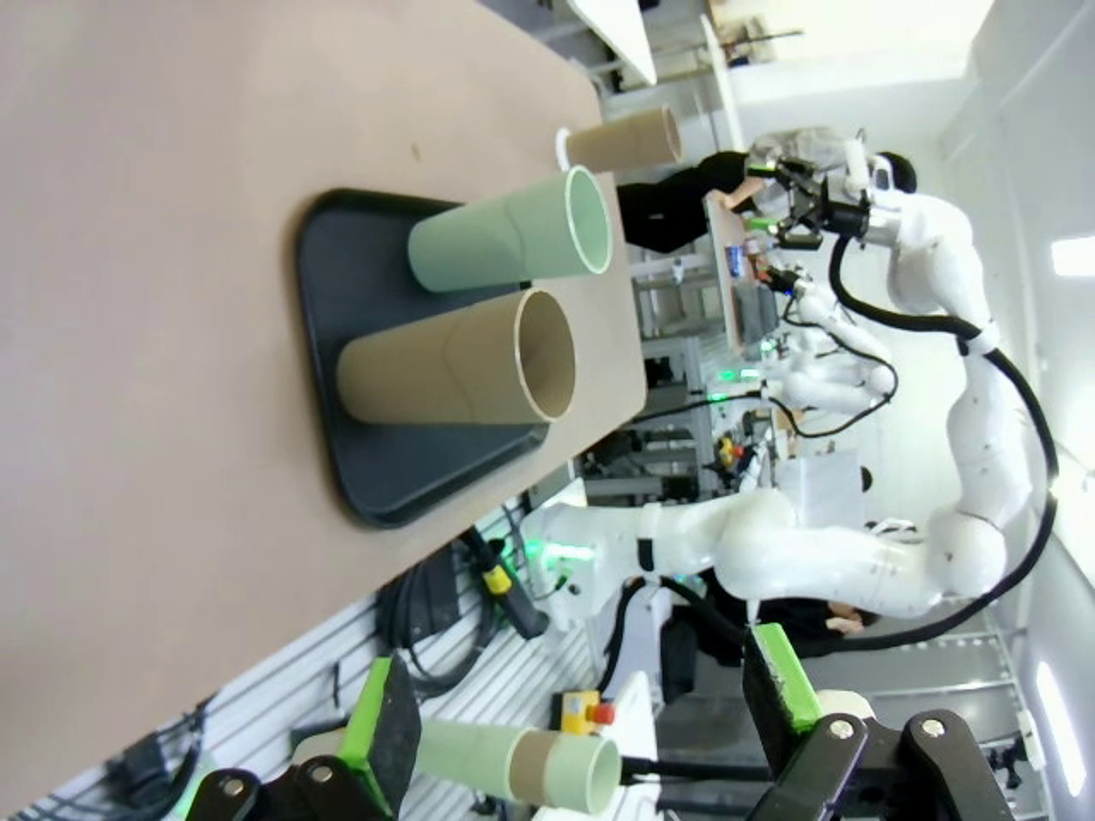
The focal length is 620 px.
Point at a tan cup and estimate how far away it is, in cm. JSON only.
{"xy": [485, 363], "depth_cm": 36.1}
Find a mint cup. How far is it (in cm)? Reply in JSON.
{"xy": [550, 230], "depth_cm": 44.3}
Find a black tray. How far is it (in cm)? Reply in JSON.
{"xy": [360, 286], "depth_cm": 46.3}
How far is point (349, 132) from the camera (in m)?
0.456
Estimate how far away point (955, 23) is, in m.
2.915
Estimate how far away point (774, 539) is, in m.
0.819
